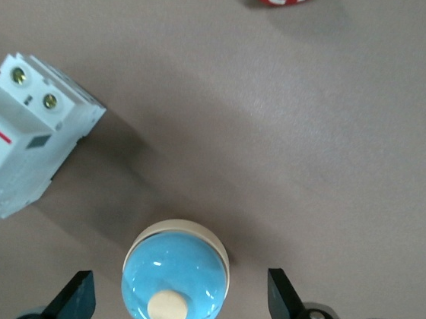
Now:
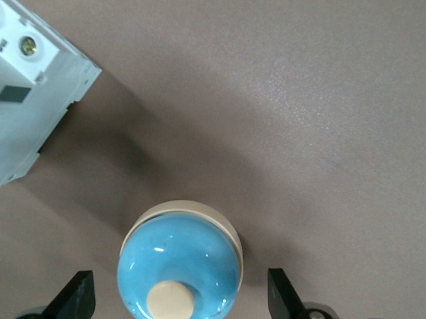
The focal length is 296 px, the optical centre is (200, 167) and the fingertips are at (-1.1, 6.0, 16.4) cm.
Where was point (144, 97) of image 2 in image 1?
[142, 130]
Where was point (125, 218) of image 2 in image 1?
[127, 235]
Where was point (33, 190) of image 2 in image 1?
[45, 211]
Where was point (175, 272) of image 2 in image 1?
[172, 283]
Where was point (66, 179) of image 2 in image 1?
[74, 201]
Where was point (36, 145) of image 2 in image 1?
[50, 174]
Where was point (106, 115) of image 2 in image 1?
[109, 146]
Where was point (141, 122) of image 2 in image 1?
[140, 152]
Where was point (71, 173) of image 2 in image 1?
[78, 196]
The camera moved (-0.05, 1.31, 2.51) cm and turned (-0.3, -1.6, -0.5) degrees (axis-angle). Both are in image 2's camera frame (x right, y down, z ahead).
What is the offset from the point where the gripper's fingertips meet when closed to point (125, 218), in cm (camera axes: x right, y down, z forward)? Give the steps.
Match in image 1: (127, 235)
Lens distortion: small
Corrected for the turn = (127, 235) rotated by (0.3, 1.6, 0.5) degrees = (135, 232)
Shift in y = 232 - 218 = 14 px
Pixels from centre = 232 - 167 = 65 px
Depth = (focal length * move down - pixels from centre * move ahead) / shift = (296 * 1.31 - 65 * 2.51) / 14 = (387.76 - 163.15) / 14 = 224.61 / 14 = 16.0 cm
Right of the camera = (x - centre x) * depth / focal length = (125 - 200) * 16.0 / 296 = -4.1 cm
Down from the camera = (y - centre y) * depth / focal length = (218 - 167) * 16.0 / 296 = 2.8 cm
From the fingertips = (right, down, depth) - fingertips = (-4.1, 2.8, 16.0) - (-1.1, 6.0, 16.4) = (-3.0, -3.2, -0.4) cm
If I closed now, would that point be between the fingertips? no
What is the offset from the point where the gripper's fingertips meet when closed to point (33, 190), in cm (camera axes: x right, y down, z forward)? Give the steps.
Match in image 1: (45, 211)
Lens distortion: small
Corrected for the turn = (45, 211) rotated by (0.3, 1.6, 0.5) degrees = (55, 208)
Shift in x = 55 - 33 = 22 px
Pixels from centre = 55 - 200 = -145 px
Depth = (focal length * move right - pixels from centre * move ahead) / shift = (296 * (-0.05) - (-145) * 2.51) / 22 = (-14.8 - (-363.95)) / 22 = 349.15 / 22 = 15.9 cm
Right of the camera = (x - centre x) * depth / focal length = (33 - 200) * 15.9 / 296 = -9.0 cm
Down from the camera = (y - centre y) * depth / focal length = (190 - 167) * 15.9 / 296 = 1.2 cm
From the fingertips = (right, down, depth) - fingertips = (-9.0, 1.2, 15.9) - (-1.1, 6.0, 16.4) = (-7.9, -4.8, -0.5) cm
If I closed now, would that point be between the fingertips? no
